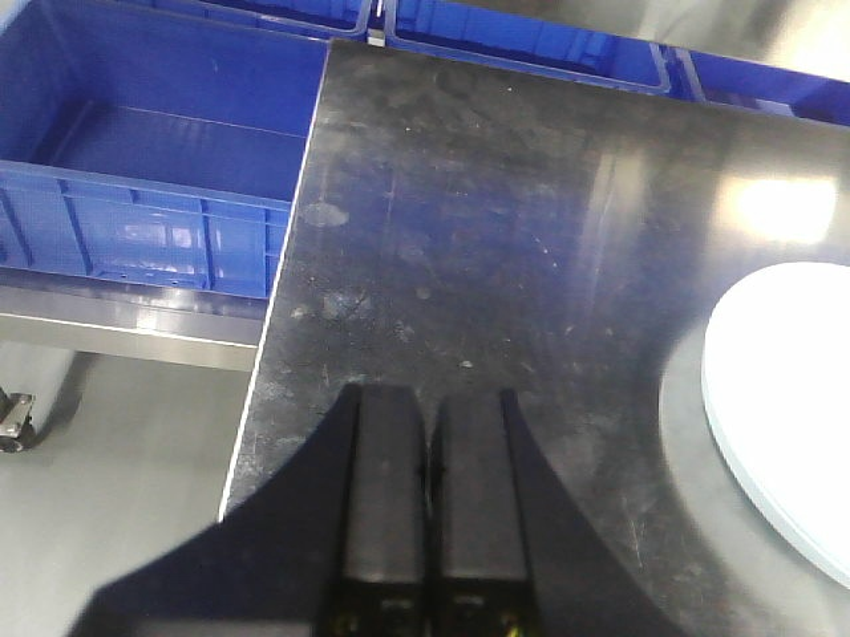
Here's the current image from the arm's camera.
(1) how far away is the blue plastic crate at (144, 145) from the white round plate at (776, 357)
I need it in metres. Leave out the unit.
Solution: 0.842
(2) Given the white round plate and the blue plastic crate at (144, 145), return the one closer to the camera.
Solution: white round plate
